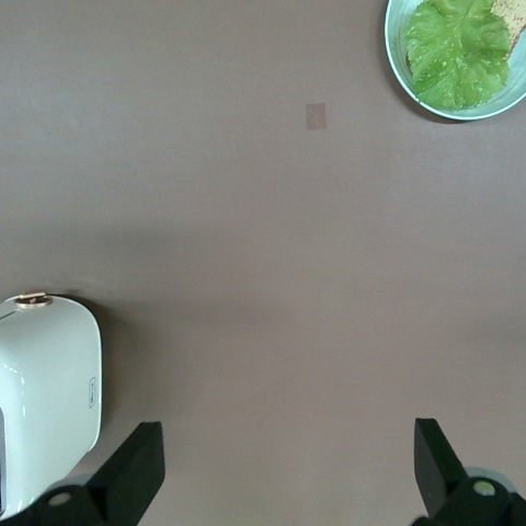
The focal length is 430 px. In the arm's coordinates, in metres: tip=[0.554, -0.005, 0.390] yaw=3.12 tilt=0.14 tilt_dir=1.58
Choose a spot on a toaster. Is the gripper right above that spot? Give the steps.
Toaster: at (33, 369)
Where the gripper would land: (308, 247)
Offset right in the image ≈ -0.287 m
Offset up in the image ≈ -0.098 m
Image right, in the arm's axes = (cos(yaw), sin(yaw)) = (cos(3.12), sin(3.12)) = (-1.000, 0.022)
Image up, in the arm's axes = (-sin(yaw), cos(yaw)) = (-0.022, -1.000)
Move = offset right × image right + offset up × image up = -0.287 × (-1.000, 0.022) + (-0.098) × (-0.022, -1.000) = (0.289, 0.092) m
Goal = tip + move = (0.554, -0.005) + (0.289, 0.092) = (0.843, 0.087) m
Distance to move = √(0.289² + 0.092²) = 0.303 m
Lined up (within 0.02 m)? 0.303 ≥ 0.02, so no
